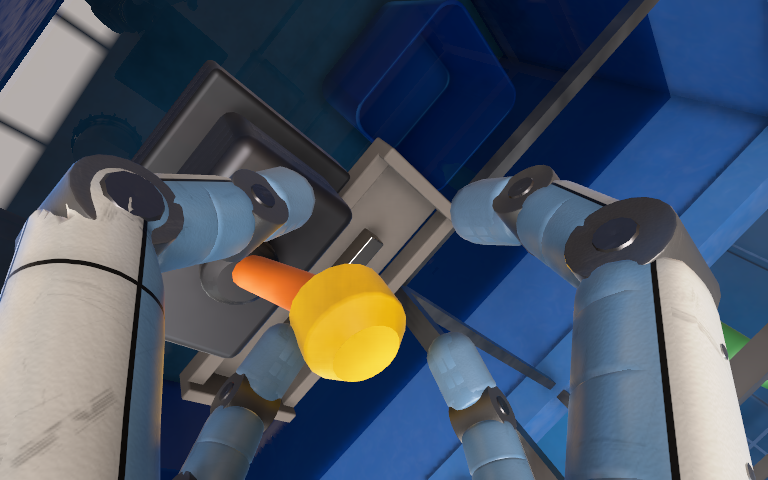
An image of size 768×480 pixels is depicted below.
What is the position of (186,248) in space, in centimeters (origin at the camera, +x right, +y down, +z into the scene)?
(-3.5, 0.2, 7.6)

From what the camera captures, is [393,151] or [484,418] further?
[393,151]

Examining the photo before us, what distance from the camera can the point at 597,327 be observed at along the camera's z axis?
0.06 meters

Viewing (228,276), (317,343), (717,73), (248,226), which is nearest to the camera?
(248,226)

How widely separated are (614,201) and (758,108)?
960mm

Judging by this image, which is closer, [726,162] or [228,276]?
[228,276]

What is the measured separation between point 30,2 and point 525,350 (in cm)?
90.5

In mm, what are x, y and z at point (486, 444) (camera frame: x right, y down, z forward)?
(31, 62, 127)

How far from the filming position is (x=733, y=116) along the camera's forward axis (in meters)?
0.80

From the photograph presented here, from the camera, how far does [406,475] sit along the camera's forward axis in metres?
0.89

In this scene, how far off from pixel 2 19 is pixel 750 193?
3.369 feet

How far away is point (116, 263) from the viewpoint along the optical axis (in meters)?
0.06

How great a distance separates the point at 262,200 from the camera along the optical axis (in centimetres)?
9.6

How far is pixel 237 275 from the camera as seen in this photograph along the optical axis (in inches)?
8.01

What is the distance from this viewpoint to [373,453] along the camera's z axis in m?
0.96

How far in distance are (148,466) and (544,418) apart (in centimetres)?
87.9

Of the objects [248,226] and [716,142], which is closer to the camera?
[248,226]

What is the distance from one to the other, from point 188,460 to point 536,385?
0.79 metres

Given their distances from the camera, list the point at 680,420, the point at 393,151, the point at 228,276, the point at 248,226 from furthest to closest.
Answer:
1. the point at 393,151
2. the point at 228,276
3. the point at 248,226
4. the point at 680,420

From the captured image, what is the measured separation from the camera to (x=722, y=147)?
78.7cm

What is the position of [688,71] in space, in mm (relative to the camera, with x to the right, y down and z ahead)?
(584, -323, 809)

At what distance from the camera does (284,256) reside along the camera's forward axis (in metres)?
0.23

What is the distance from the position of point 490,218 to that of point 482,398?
2.53 inches
